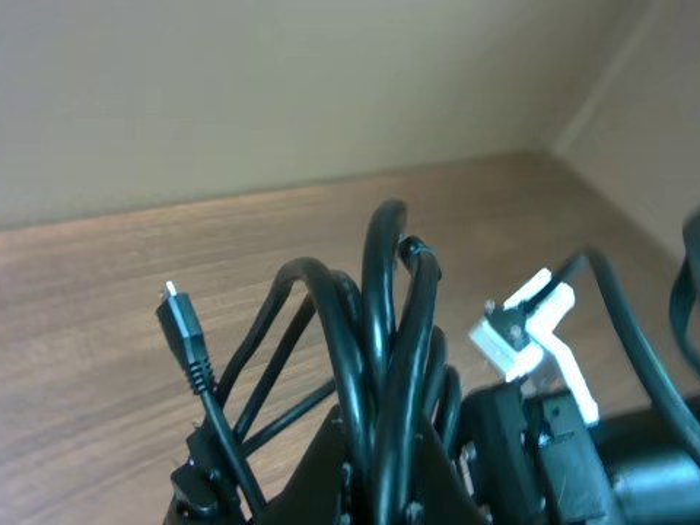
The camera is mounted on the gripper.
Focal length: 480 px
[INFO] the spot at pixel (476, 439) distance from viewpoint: 16.9 centimetres
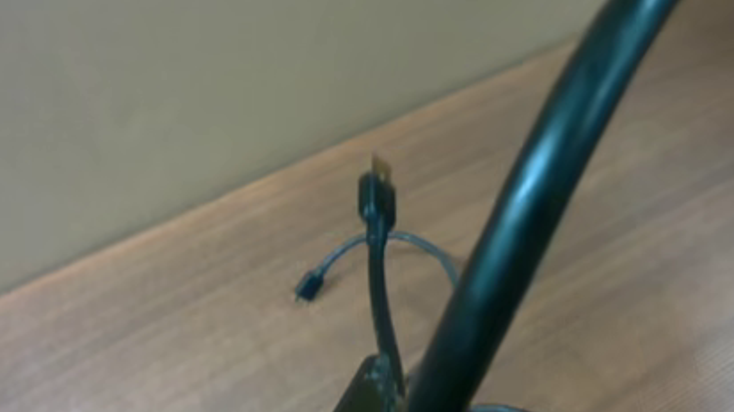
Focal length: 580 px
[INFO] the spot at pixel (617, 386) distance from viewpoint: 37.1 centimetres
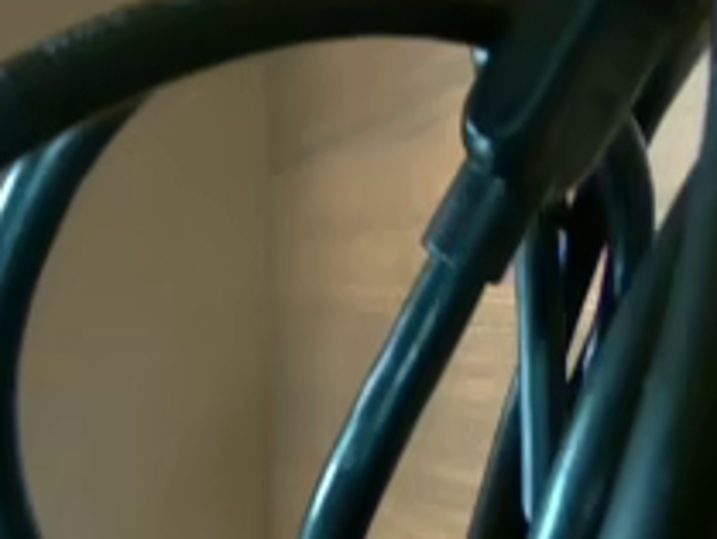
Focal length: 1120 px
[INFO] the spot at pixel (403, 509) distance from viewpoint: 65.3 centimetres
